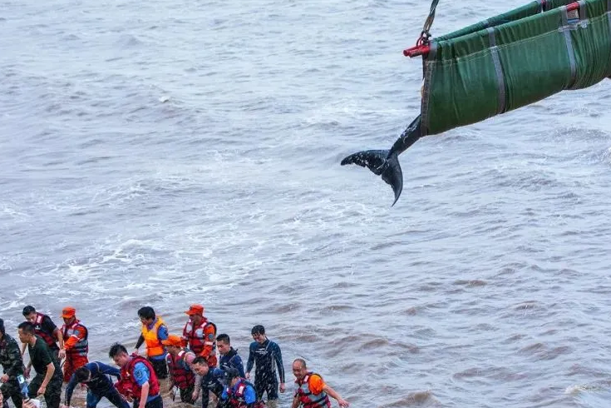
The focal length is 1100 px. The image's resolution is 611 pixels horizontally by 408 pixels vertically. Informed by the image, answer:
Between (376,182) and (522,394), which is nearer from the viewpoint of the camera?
(522,394)

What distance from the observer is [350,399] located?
14363 mm

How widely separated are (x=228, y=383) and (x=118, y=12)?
37.8 m

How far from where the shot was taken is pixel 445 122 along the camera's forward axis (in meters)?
9.50

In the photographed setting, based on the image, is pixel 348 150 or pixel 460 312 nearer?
pixel 460 312

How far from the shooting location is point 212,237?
2133 cm

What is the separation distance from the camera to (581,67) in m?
10.00

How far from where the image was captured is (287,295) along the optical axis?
18.2 metres

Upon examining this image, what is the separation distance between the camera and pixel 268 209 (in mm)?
22719

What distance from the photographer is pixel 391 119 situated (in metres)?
29.2

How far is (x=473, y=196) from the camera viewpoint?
22.6 metres

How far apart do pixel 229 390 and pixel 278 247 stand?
26.1 ft

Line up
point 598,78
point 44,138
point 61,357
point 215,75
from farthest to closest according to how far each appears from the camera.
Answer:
point 215,75 → point 44,138 → point 61,357 → point 598,78

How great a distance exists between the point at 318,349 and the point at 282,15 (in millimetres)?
31122

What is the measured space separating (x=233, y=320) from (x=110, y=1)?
120ft

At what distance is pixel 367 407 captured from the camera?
14.0m

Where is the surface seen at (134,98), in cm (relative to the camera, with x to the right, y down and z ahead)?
(-518, -318, 3340)

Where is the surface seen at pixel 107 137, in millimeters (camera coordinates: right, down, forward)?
(-5266, -1763, 29473)

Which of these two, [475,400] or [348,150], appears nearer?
[475,400]

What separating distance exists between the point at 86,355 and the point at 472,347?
555 centimetres

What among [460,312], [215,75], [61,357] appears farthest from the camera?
[215,75]

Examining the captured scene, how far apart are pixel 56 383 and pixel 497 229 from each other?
10.7 meters

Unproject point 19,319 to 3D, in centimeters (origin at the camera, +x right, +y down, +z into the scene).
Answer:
(-453, 182, 1769)
